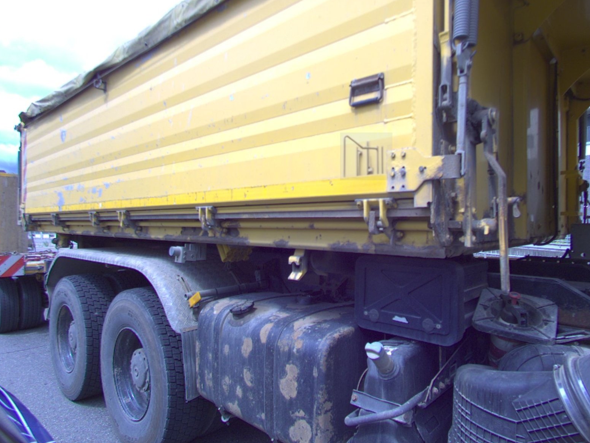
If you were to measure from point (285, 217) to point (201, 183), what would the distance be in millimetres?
643

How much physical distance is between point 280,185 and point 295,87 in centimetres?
51

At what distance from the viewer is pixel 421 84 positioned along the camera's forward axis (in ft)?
3.59

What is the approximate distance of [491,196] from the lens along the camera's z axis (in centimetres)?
118

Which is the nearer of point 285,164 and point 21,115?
point 285,164

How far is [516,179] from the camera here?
1.16m

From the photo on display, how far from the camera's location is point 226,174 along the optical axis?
1.95m

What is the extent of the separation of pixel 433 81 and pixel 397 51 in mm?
151

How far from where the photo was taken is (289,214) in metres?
1.75

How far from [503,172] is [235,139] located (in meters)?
1.22

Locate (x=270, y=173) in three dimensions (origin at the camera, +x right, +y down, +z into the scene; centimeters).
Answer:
(-10, -19, 155)

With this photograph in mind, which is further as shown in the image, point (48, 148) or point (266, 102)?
point (48, 148)

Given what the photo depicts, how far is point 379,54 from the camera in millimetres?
1056

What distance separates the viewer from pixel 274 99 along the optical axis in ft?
5.05

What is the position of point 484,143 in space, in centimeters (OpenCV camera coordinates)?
(53, -21, 104)

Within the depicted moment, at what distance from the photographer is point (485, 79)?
1.26 m

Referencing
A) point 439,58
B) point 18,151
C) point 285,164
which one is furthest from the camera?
point 18,151

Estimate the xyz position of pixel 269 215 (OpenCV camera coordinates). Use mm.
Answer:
(-104, -26, 1543)

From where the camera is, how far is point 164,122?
177 centimetres

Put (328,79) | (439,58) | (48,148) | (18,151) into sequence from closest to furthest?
(439,58)
(328,79)
(48,148)
(18,151)

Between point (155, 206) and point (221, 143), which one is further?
point (155, 206)

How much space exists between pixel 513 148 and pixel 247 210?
1.00 m

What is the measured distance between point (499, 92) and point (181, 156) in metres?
1.28
